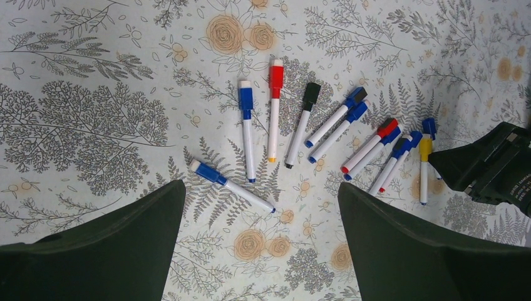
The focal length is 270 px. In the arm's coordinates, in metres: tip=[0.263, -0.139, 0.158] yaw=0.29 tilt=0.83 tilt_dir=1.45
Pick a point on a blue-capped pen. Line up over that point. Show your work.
Blue-capped pen: at (200, 167)
Where the gripper would land: (208, 154)
Gap right in the image ≈ -0.012 m
Gap up in the image ≈ -0.012 m
Image right, in the arm's axes = (cos(yaw), sin(yaw)) = (cos(0.29), sin(0.29)) = (0.958, 0.286)
Image up, in the arm's axes = (-sin(yaw), cos(yaw)) = (-0.286, 0.958)
Move = gap right × image right + gap up × image up = -0.012 × (0.958, 0.286) + (-0.012) × (-0.286, 0.958) = (-0.008, -0.015) m
Goal = tip + move = (0.263, -0.139) + (-0.008, -0.015) = (0.255, -0.154) m
Distance to move = √((-0.008)² + (-0.015)²) = 0.017 m
Lined up before the move (within 0.02 m)? 0.017 < 0.02, so yes
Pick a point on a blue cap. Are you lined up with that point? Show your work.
Blue cap: at (428, 122)
Where the gripper would land: (208, 154)
Gap right in the image ≈ 0.325 m
Gap up in the image ≈ 0.032 m
Image right, in the arm's axes = (cos(yaw), sin(yaw)) = (cos(0.29), sin(0.29)) = (0.958, 0.286)
Image up, in the arm's axes = (-sin(yaw), cos(yaw)) = (-0.286, 0.958)
Move = gap right × image right + gap up × image up = 0.325 × (0.958, 0.286) + 0.032 × (-0.286, 0.958) = (0.302, 0.124) m
Goal = tip + move = (0.263, -0.139) + (0.302, 0.124) = (0.565, -0.015) m
Distance to move = √(0.302² + 0.124²) = 0.326 m
Lined up (within 0.02 m)? 0.326 ≥ 0.02, so no
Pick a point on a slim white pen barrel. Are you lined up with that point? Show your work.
Slim white pen barrel: at (231, 185)
Where the gripper would land: (208, 154)
Gap right in the image ≈ 0.022 m
Gap up in the image ≈ -0.035 m
Image right, in the arm's axes = (cos(yaw), sin(yaw)) = (cos(0.29), sin(0.29)) = (0.958, 0.286)
Image up, in the arm's axes = (-sin(yaw), cos(yaw)) = (-0.286, 0.958)
Move = gap right × image right + gap up × image up = 0.022 × (0.958, 0.286) + (-0.035) × (-0.286, 0.958) = (0.031, -0.027) m
Goal = tip + move = (0.263, -0.139) + (0.031, -0.027) = (0.294, -0.166) m
Distance to move = √(0.031² + (-0.027)²) = 0.041 m
Lined up (within 0.02 m)? 0.041 ≥ 0.02, so no
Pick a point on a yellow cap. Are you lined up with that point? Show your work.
Yellow cap: at (424, 147)
Where the gripper would land: (208, 154)
Gap right in the image ≈ 0.321 m
Gap up in the image ≈ -0.004 m
Image right, in the arm's axes = (cos(yaw), sin(yaw)) = (cos(0.29), sin(0.29)) = (0.958, 0.286)
Image up, in the arm's axes = (-sin(yaw), cos(yaw)) = (-0.286, 0.958)
Move = gap right × image right + gap up × image up = 0.321 × (0.958, 0.286) + (-0.004) × (-0.286, 0.958) = (0.309, 0.088) m
Goal = tip + move = (0.263, -0.139) + (0.309, 0.088) = (0.572, -0.051) m
Distance to move = √(0.309² + 0.088²) = 0.321 m
Lined up (within 0.02 m)? 0.321 ≥ 0.02, so no
